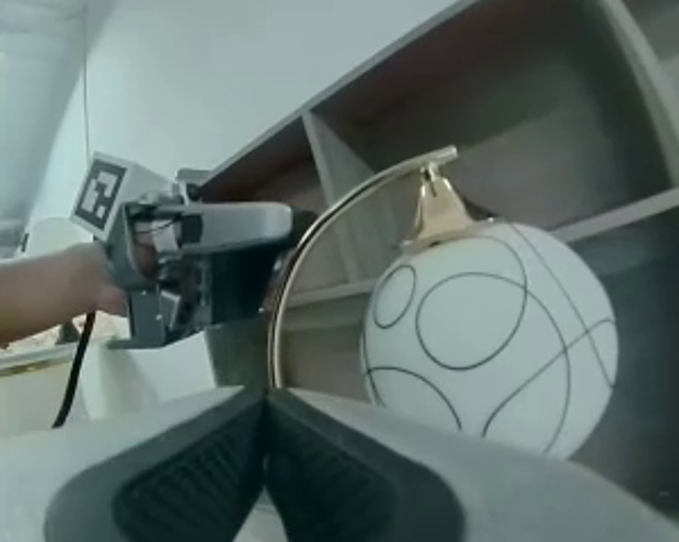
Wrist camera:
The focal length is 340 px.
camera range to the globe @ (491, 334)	0.13 m
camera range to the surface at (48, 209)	1.88 m
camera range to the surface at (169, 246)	0.23 m
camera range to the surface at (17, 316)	0.21 m
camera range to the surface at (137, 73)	0.89 m
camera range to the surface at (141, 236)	0.23 m
